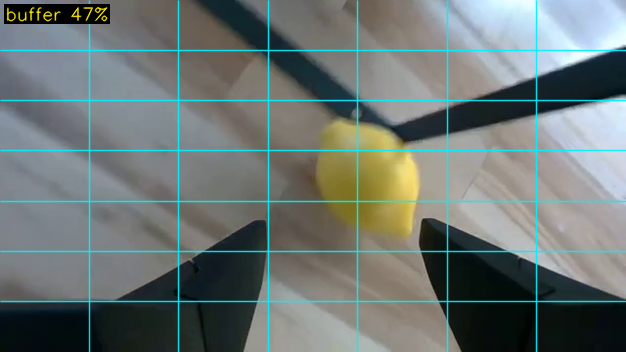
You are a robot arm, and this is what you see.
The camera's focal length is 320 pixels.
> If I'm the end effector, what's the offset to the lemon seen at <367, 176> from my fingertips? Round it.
That's 0 inches right, 0 inches up and 1 inch forward.
